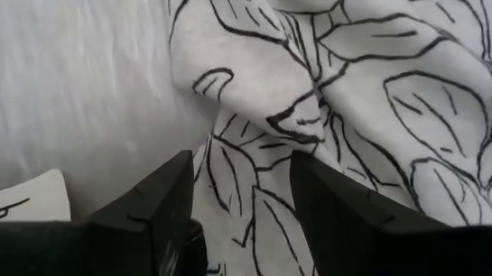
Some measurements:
The side of the gripper that the leaf-patterned cloth located at (337, 42) is on is the right.
Projected onto the approach axis, the distance from the fingertips to the leaf-patterned cloth located at (337, 42) comes to 0.025 metres.
Going by the hand-eye camera, the hand must shift toward the leaf-patterned cloth located at (337, 42) up.
